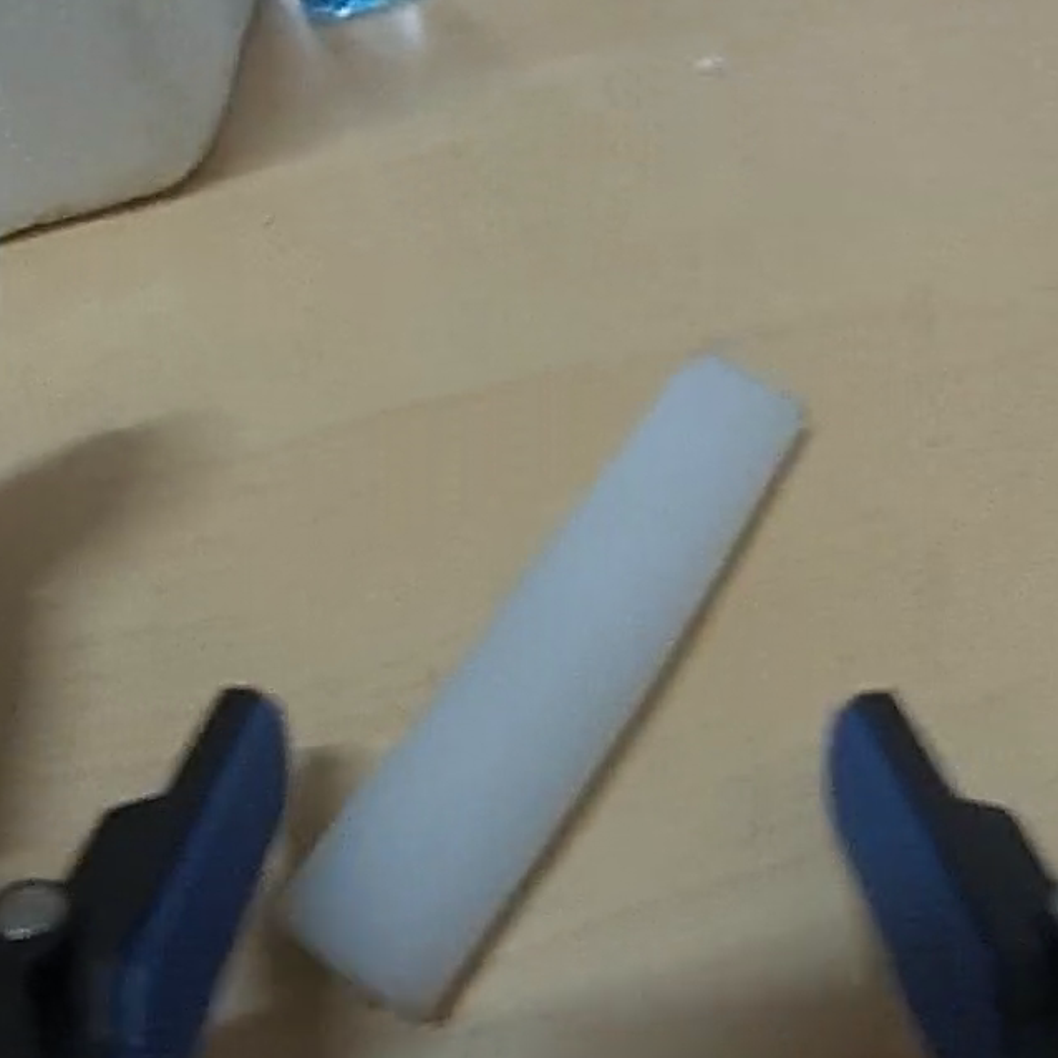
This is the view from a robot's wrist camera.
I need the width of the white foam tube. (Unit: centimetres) 2 centimeters
